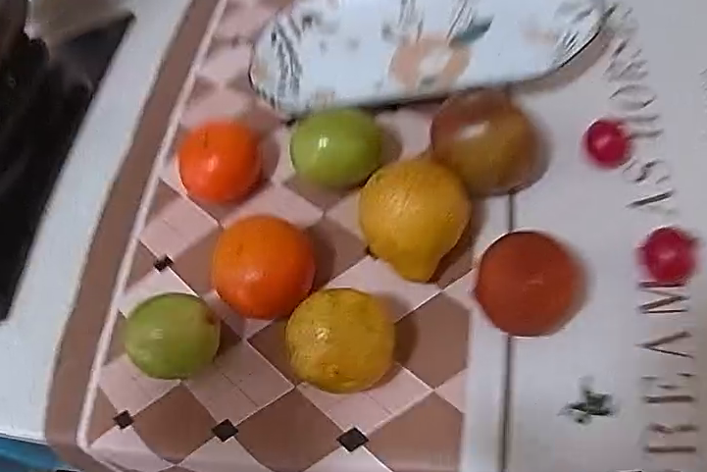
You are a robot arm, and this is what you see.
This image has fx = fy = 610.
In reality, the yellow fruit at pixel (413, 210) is 60 millimetres wide.
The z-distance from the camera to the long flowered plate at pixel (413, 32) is 442 millimetres.
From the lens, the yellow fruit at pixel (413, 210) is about 320 millimetres away.
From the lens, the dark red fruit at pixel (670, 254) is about 288 millimetres away.
